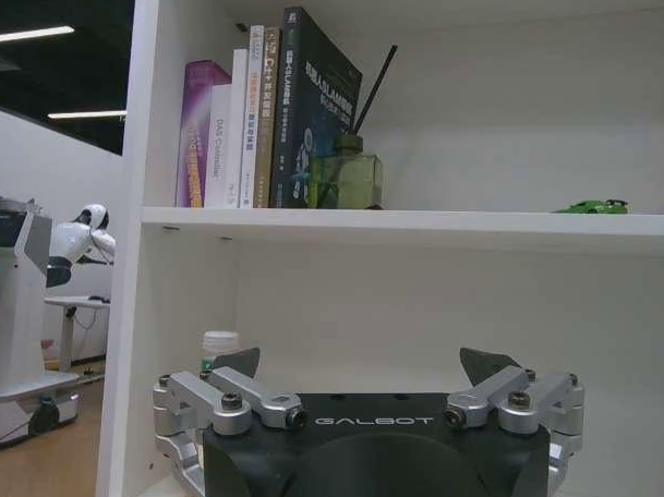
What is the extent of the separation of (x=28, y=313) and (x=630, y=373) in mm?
2792

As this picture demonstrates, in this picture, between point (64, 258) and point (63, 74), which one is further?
point (63, 74)

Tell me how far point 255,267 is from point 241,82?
0.298 meters

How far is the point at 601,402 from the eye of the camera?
0.568 meters

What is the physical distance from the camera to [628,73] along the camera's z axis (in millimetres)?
588

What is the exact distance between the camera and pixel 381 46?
0.688 metres

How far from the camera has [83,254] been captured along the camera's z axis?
2.861 metres

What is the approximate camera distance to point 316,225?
444 mm

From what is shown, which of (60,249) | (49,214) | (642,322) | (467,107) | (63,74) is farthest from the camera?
(63,74)

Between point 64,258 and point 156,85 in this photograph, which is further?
point 64,258

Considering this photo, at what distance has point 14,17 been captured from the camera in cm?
465.2

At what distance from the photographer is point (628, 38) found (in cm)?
59.1

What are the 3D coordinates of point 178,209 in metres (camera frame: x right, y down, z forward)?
(-0.175, -0.044, 0.490)

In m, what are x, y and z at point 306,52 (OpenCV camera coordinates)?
(-0.032, -0.244, 0.539)

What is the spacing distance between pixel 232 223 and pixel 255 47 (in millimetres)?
233

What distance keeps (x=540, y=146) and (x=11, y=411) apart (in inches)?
109.68

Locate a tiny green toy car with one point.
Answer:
(591,207)

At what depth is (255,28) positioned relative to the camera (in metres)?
0.540
